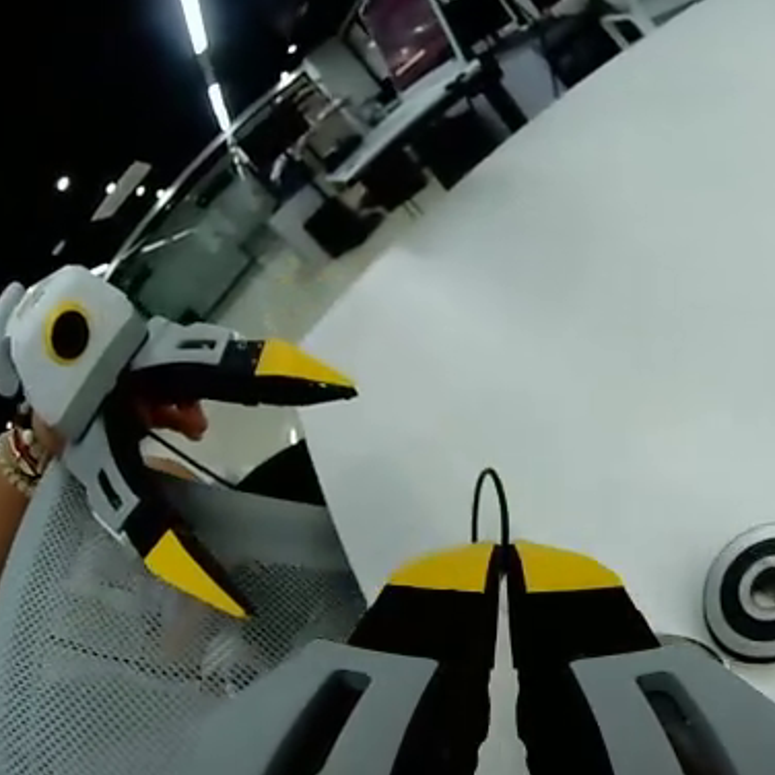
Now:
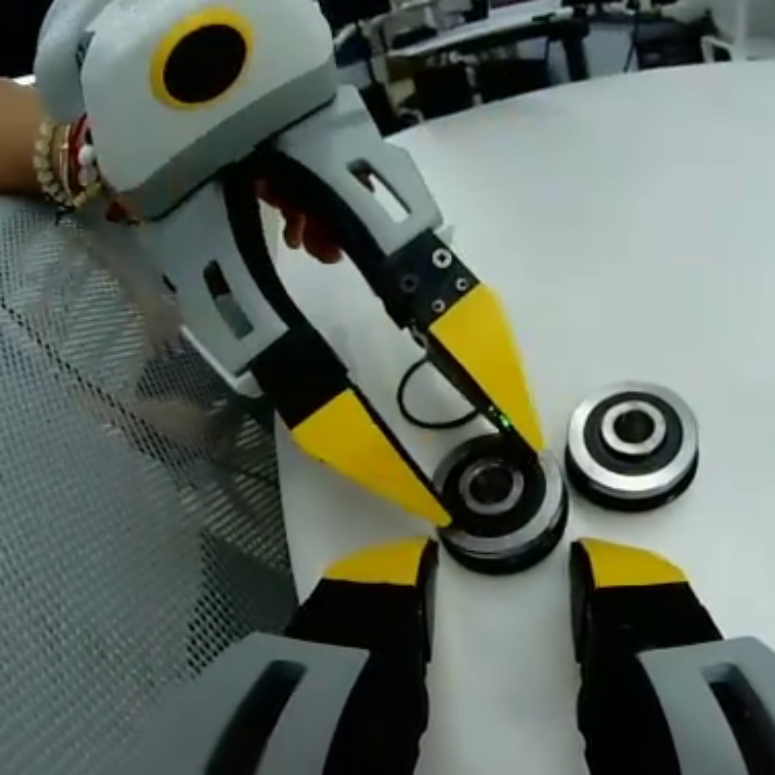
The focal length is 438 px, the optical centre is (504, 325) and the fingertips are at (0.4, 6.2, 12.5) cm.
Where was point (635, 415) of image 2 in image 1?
[770, 573]
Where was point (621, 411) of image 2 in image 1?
[755, 573]
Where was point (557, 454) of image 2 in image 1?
[701, 639]
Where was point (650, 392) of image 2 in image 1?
[774, 537]
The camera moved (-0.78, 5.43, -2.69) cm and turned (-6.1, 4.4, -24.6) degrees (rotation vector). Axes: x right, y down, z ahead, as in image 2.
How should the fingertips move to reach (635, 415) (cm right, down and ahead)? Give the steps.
In image 1: (770, 573)
Lens distortion: too large to triangulate
Depth ≈ 13.3 cm
Right of the camera ≈ 4.2 cm
Down from the camera ≈ 2.9 cm
Offset = (right, down, depth) − fingertips = (4.2, 2.9, 13.3) − (0.4, 6.2, 12.5) = (3.8, -3.3, 0.8) cm
Would closing now pinch that exact spot? no
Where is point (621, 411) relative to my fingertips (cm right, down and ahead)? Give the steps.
In image 1: (755, 573)
Lens distortion: too large to triangulate
Depth ≈ 13.4 cm
Right of the camera = (x − centre x) × depth ÷ focal length = (621 − 504) × 13.4 ÷ 438 = 3.6 cm
Down from the camera = (y − centre y) × depth ÷ focal length = (411 − 325) × 13.4 ÷ 438 = 2.6 cm
Offset = (right, down, depth) − fingertips = (3.6, 2.6, 13.4) − (0.4, 6.2, 12.5) = (3.2, -3.6, 0.9) cm
Would closing now pinch that exact spot? no
